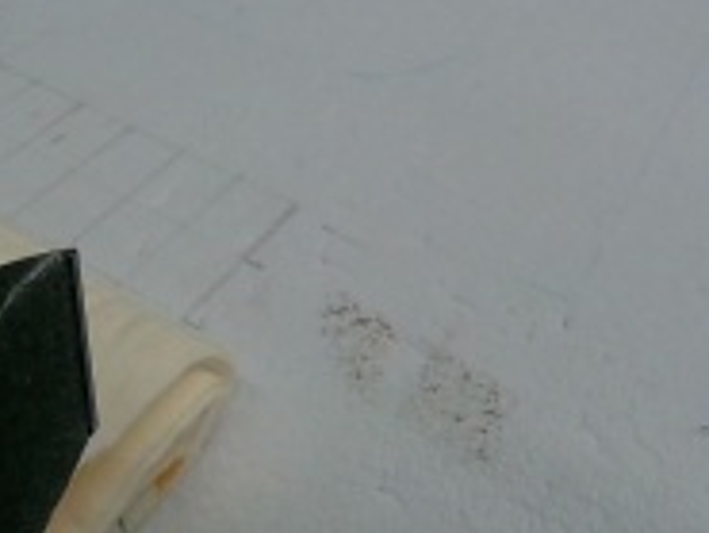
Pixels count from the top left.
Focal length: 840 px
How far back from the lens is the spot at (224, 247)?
about 21.3 cm

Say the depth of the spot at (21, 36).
about 27.2 cm

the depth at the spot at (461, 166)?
about 24.1 cm

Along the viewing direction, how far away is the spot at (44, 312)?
about 9.0 cm

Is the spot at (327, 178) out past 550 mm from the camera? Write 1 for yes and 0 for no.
0

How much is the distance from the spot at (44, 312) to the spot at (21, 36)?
about 21.4 cm

